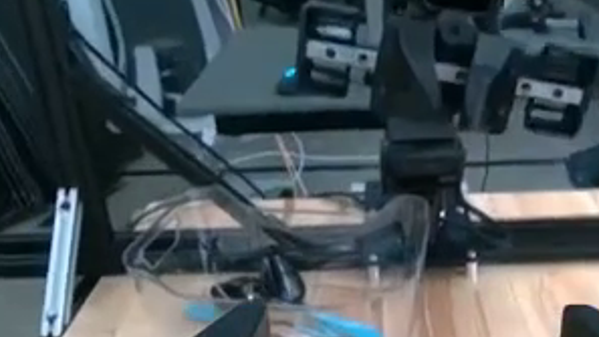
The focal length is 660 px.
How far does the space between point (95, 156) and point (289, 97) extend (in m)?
0.462

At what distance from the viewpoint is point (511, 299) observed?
0.635 meters

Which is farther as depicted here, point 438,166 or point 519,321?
point 438,166

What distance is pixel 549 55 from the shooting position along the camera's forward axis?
0.392 m

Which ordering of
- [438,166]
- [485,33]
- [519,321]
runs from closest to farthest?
[485,33] < [519,321] < [438,166]

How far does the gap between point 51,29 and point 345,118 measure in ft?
1.736

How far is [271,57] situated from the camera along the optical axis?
52.93 inches

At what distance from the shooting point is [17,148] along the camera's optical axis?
297.7 centimetres

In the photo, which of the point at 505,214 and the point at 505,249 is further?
the point at 505,214

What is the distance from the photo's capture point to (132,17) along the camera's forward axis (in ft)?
7.594

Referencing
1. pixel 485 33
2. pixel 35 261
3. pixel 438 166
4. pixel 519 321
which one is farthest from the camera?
pixel 35 261

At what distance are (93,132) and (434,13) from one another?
16.33 inches

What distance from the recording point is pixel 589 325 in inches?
3.51

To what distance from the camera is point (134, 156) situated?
0.729 meters

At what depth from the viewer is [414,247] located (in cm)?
65.3

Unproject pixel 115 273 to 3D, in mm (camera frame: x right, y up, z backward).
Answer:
(-203, -118, -747)

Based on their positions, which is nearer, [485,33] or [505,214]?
[485,33]

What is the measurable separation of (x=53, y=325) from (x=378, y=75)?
44.1 centimetres

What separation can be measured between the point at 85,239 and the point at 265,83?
54.2 cm

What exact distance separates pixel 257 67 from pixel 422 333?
0.797 m

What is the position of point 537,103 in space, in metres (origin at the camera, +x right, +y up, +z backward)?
(0.151, 0.041, -0.401)

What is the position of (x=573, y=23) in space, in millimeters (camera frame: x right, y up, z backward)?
(468, 248, -1080)

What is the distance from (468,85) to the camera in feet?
1.226
